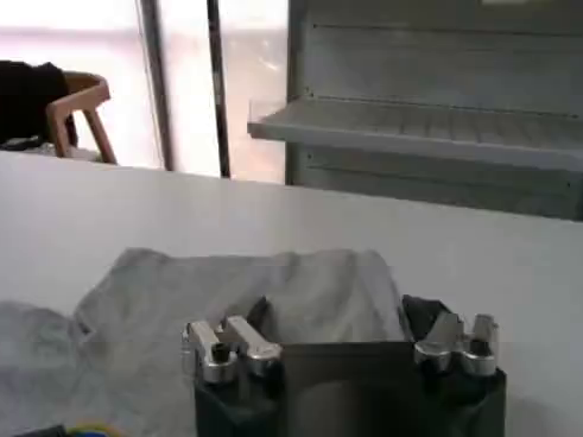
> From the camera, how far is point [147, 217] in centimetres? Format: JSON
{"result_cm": 34.8}
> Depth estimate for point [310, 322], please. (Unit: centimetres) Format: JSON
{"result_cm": 22.0}
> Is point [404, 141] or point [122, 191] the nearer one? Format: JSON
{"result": "point [122, 191]"}
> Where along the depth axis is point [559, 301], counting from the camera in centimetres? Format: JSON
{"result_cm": 22.9}
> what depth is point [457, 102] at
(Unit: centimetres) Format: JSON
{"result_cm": 113.2}
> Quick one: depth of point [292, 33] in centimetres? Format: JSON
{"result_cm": 122.1}
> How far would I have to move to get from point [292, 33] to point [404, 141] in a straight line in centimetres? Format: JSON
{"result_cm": 59.1}
